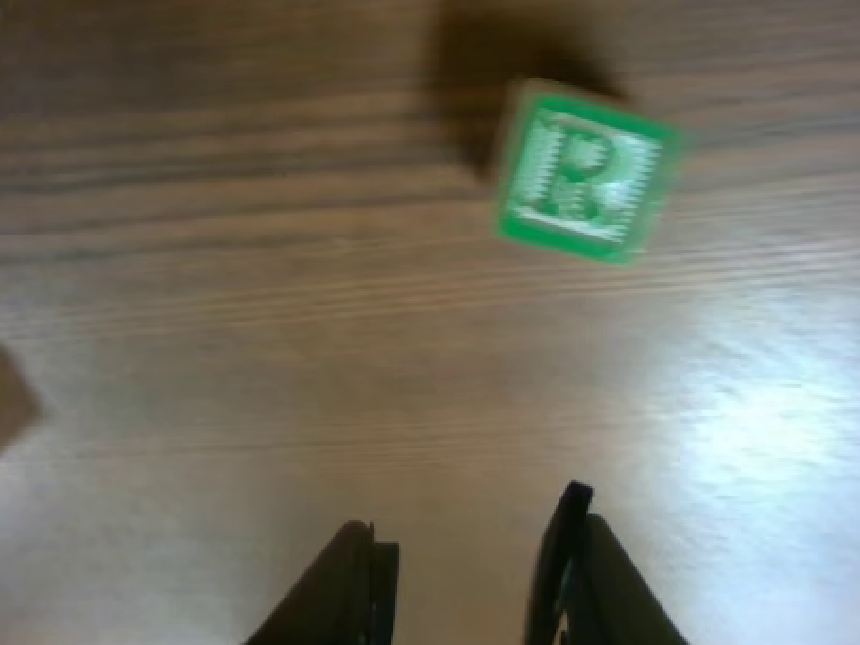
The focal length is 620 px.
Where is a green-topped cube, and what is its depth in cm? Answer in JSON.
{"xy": [586, 154], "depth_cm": 12.7}
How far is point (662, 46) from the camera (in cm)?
14.3
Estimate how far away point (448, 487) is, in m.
0.21
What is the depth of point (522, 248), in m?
0.17
